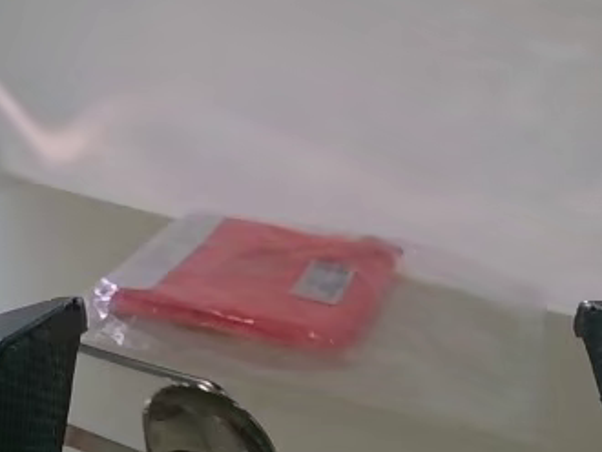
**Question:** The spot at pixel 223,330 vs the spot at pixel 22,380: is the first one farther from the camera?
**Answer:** yes

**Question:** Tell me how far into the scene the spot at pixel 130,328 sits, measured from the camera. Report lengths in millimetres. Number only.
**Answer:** 576

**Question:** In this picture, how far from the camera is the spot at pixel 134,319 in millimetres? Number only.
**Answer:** 587

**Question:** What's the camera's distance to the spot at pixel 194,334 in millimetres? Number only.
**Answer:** 568

